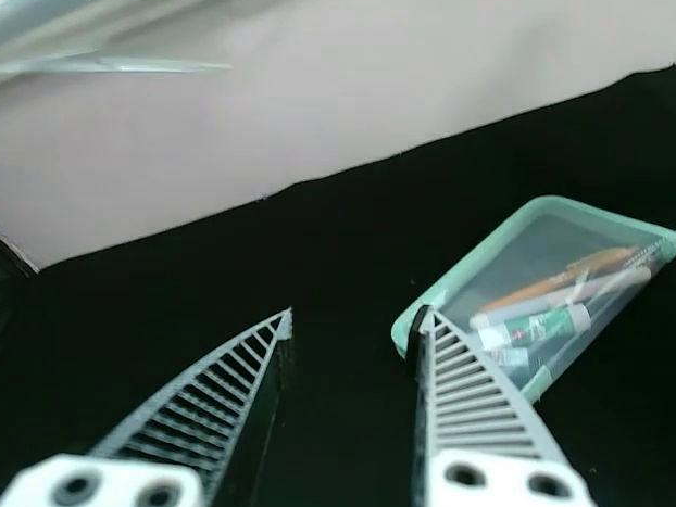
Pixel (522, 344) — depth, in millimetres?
370 mm
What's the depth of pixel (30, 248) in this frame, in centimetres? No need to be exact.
65 cm
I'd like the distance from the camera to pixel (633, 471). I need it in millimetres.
311 mm
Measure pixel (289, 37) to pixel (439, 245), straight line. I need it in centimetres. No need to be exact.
26 cm
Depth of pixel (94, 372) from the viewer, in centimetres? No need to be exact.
44 cm
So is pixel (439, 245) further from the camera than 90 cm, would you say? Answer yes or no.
no
